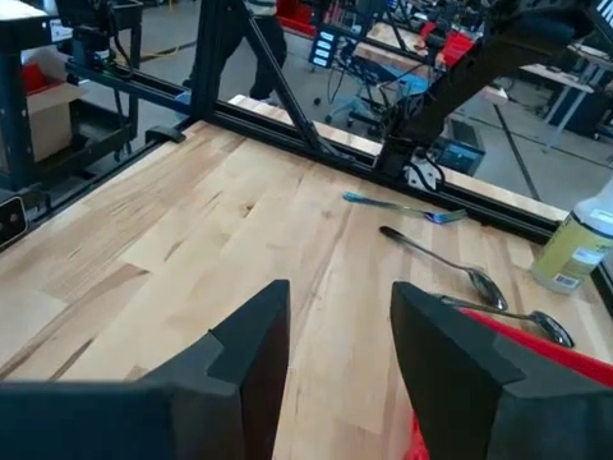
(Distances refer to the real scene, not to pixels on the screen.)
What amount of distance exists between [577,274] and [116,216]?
0.62 metres

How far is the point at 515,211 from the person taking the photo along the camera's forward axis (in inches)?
29.33

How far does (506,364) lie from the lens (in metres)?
0.07

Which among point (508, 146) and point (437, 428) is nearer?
point (437, 428)

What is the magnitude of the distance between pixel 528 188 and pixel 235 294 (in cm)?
333.1

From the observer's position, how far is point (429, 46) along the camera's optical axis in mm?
2143

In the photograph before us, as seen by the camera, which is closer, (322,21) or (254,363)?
(254,363)

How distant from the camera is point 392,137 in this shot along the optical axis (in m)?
0.70

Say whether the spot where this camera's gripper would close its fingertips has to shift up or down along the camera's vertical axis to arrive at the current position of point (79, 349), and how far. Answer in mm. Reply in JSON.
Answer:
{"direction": "down", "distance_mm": 84}

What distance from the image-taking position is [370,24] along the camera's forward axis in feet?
7.29

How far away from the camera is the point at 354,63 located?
2.17 m

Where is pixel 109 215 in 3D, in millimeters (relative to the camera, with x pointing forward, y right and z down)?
(495, -236, -18)

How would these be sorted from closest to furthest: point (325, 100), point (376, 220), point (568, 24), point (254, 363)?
point (254, 363) < point (568, 24) < point (376, 220) < point (325, 100)

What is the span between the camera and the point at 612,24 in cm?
32.2

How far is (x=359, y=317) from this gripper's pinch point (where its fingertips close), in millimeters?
370

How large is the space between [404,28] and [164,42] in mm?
2545

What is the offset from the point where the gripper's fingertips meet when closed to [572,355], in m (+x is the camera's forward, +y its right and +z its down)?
(0.242, 0.215, 0.088)

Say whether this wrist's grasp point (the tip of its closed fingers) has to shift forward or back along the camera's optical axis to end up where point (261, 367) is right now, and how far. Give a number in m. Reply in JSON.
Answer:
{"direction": "back", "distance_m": 0.042}

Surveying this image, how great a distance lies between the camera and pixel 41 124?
1701 millimetres

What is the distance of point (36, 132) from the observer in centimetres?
168.1

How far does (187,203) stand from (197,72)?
29.8cm

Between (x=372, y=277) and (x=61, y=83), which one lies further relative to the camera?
(x=61, y=83)

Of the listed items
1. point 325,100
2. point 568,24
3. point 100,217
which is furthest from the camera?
point 325,100

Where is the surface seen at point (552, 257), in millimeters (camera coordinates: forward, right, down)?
(599, 354, 39)

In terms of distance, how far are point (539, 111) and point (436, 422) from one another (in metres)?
5.60

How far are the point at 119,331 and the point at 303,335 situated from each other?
0.17 metres

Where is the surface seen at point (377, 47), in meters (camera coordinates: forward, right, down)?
(2.100, 0.359, -0.921)
